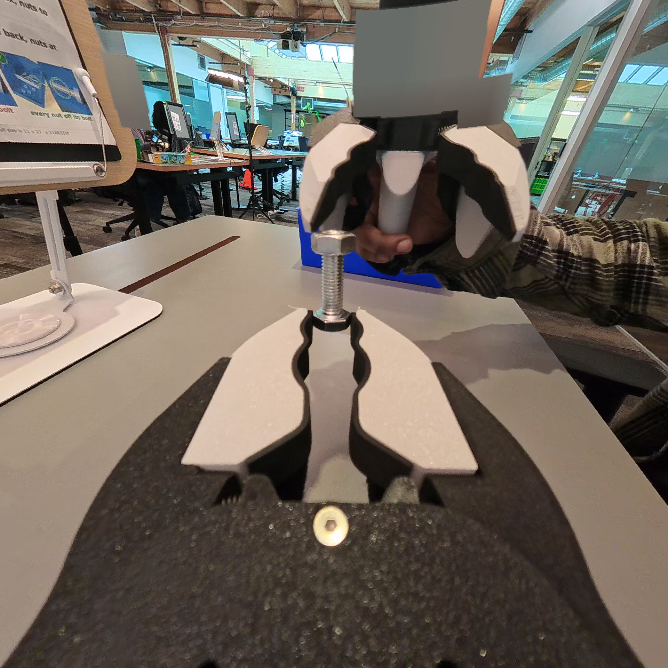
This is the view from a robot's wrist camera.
distance point (59, 89) to point (618, 313) (inches) = 24.0
point (80, 158) minus point (192, 447) depth (inches) = 8.2
point (593, 4) camera distance (inches) = 128.1
direct distance point (80, 158)–point (573, 117) (inches) = 222.6
